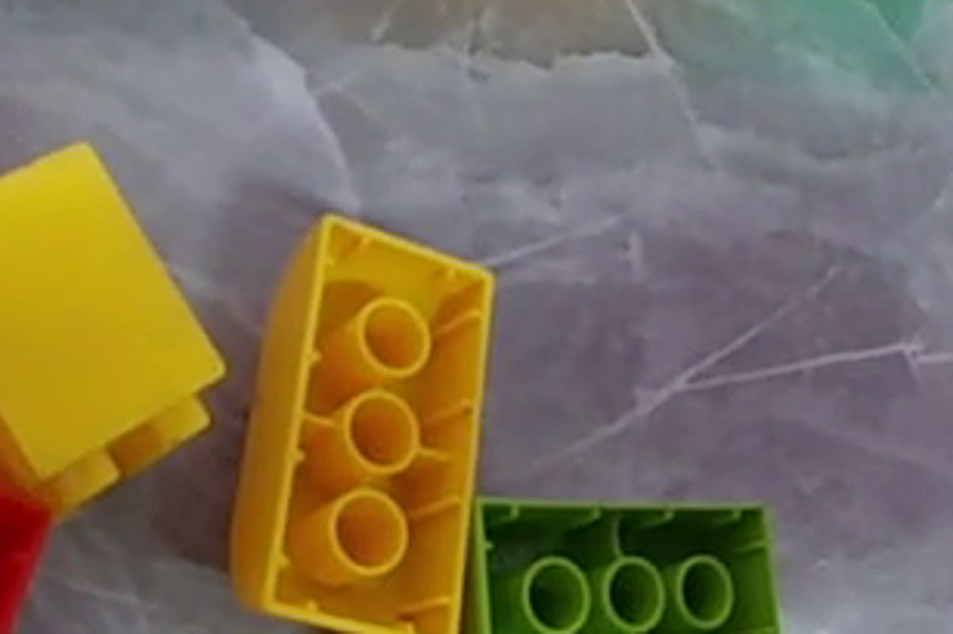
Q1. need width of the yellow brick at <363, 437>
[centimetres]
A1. Probably around 3.5 cm.

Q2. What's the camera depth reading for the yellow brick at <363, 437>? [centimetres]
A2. Close to 20.1 cm.

